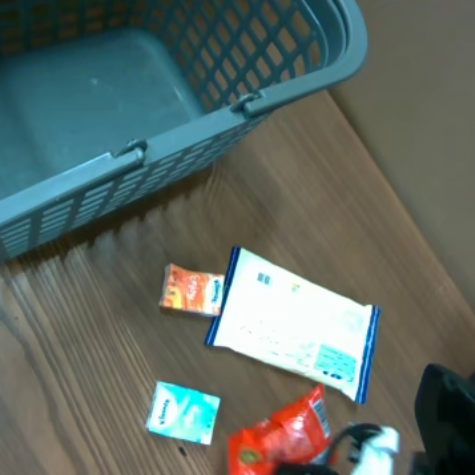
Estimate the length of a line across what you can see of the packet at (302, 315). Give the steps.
Physical size ≈ 12.1 cm
Endpoints: (282, 368), (314, 285)
Size in the image = √((314 − 282)² + (368 − 285)²) = 89 px
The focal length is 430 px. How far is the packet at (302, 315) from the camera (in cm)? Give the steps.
Distance from the camera = focal length × physical size / size in the image = 430 × 12.1 / 89 = 58.5 cm
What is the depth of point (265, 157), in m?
0.663
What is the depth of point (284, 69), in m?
0.455
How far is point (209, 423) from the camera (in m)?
0.490
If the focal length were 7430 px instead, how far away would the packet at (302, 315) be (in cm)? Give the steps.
Distance from the camera = focal length × physical size / size in the image = 7430 × 12.1 / 89 = 1010.1 cm
